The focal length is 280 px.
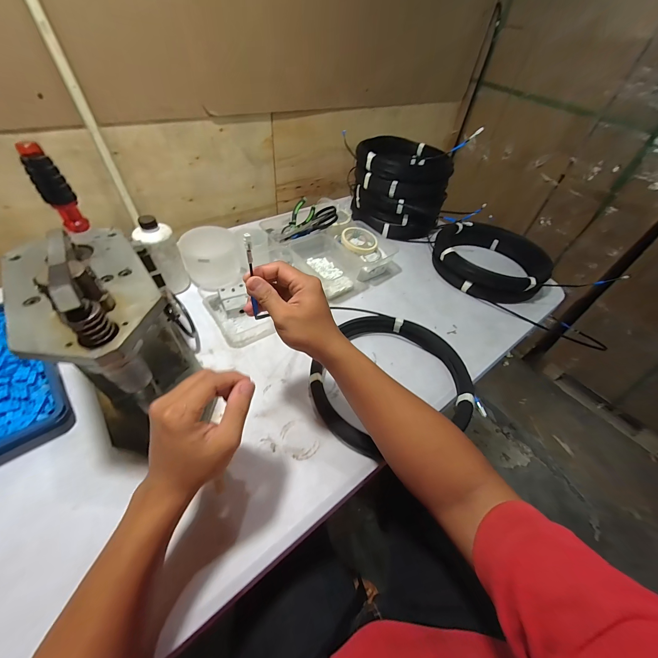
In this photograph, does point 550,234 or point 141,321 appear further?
point 550,234

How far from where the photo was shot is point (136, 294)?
319 mm

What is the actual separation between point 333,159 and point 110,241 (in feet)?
3.046

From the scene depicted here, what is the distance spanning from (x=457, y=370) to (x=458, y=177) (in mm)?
1263

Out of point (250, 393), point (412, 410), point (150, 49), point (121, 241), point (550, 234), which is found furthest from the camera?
point (550, 234)

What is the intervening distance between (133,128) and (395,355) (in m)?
0.800

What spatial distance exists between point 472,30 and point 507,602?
5.561 ft

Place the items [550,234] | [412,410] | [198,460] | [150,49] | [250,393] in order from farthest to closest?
[550,234]
[150,49]
[412,410]
[250,393]
[198,460]

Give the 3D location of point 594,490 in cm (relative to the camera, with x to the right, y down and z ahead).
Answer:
(100.6, 61.1, 105.3)

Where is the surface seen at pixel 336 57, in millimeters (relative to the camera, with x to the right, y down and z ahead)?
(23, -802, 823)

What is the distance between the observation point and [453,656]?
1.072 feet

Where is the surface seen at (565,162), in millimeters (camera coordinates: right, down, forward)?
(871, -613, 1022)

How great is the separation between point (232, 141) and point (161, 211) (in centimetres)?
28.7

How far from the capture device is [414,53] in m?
1.295

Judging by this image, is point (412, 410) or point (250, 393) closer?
point (250, 393)

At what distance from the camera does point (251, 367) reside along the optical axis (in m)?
0.523

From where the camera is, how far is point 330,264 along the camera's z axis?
0.727 metres

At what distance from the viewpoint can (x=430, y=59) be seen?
49.76 inches

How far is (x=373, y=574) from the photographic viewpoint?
87.5 cm

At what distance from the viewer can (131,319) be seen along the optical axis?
0.291 meters

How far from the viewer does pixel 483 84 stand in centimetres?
113.1

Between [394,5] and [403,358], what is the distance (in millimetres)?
1662

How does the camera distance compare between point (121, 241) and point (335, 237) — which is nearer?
point (121, 241)
